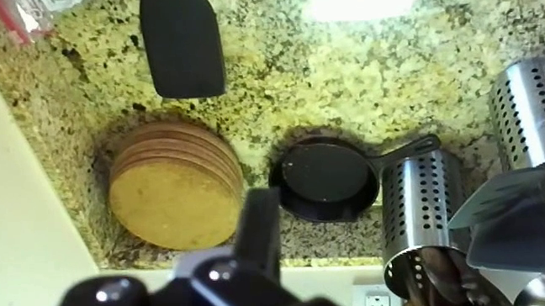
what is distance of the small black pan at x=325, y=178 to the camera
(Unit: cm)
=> approx. 87.8 cm
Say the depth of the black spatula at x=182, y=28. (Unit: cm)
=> approx. 75.6 cm
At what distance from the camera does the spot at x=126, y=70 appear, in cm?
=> approx. 81.9 cm
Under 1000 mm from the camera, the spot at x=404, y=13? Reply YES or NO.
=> YES
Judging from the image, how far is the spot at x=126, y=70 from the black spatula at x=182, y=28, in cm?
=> approx. 11.1 cm
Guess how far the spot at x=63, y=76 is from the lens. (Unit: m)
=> approx. 0.830 m
